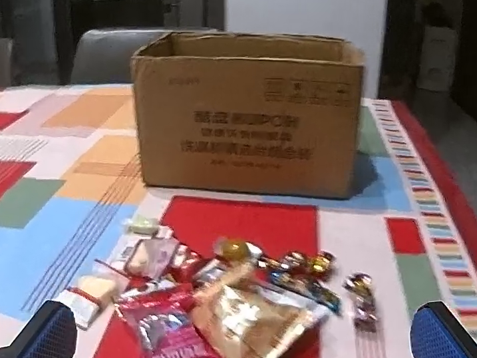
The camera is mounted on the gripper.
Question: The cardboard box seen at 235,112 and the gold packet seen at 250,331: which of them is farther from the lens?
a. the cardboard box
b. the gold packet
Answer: a. the cardboard box

